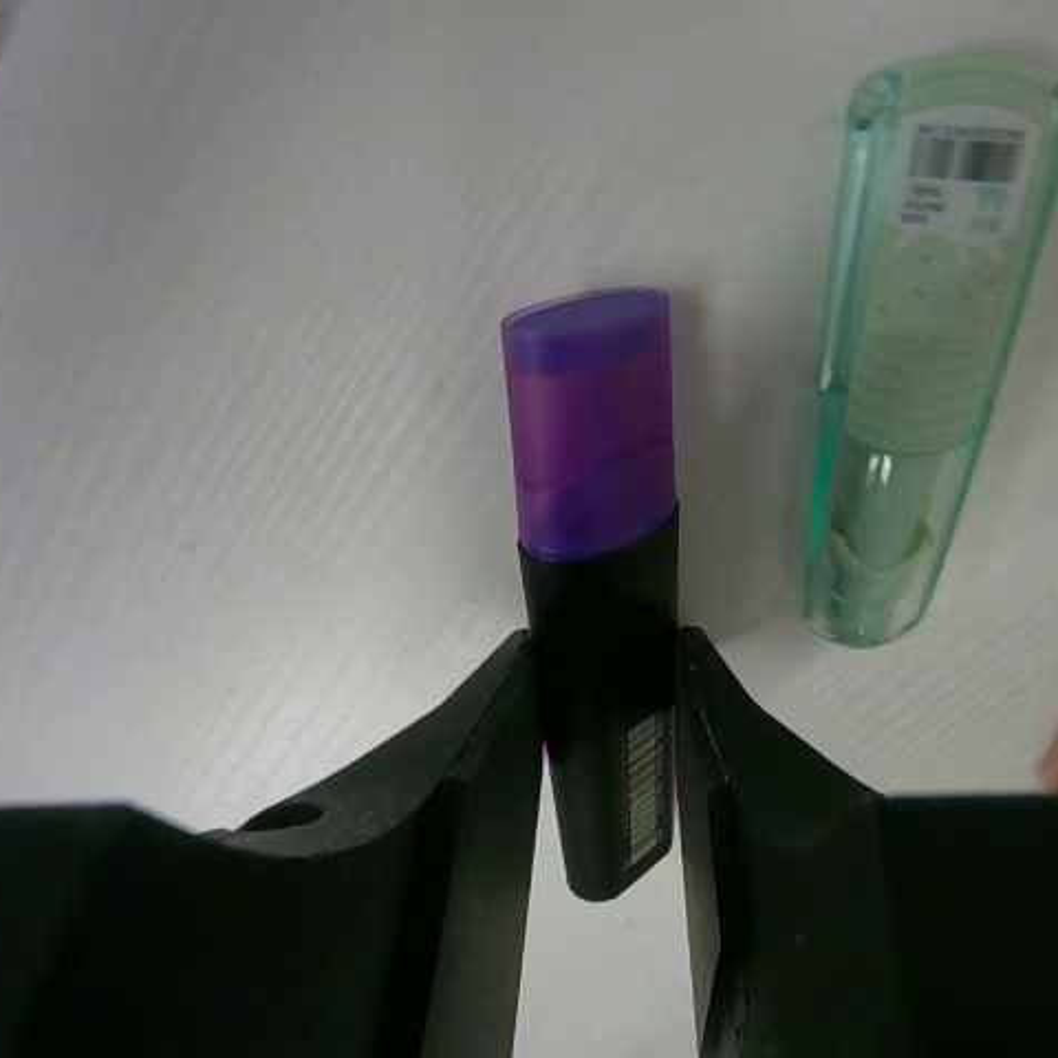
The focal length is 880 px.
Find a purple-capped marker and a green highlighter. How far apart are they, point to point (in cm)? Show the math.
Purple-capped marker: at (585, 353), depth ≈ 11.0 cm
Green highlighter: at (957, 142), depth ≈ 10.5 cm
Offset across the image ≈ 5.2 cm
Depth offset = 11.0 - 10.5 = 0.5 cm
Distance = sqrt(offset across the image^2 + depth offset^2) = sqrt(5.2^2 + 0.5^2) = 5.2 cm
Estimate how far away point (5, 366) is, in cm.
13.4
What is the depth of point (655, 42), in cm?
11.1
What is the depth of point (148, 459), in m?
0.141
